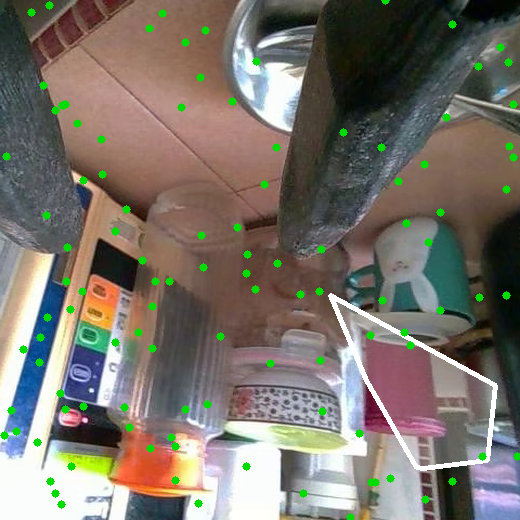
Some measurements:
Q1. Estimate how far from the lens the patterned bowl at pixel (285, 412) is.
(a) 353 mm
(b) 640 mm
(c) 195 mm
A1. a

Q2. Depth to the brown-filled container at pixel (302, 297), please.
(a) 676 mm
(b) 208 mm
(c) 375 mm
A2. c

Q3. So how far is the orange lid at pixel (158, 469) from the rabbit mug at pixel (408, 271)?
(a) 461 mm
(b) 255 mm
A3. b

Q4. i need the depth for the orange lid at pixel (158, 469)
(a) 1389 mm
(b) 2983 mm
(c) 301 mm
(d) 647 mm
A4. c

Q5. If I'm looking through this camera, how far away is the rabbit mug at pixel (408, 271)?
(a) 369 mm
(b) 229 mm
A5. a

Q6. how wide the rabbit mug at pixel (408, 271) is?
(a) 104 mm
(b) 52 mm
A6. a

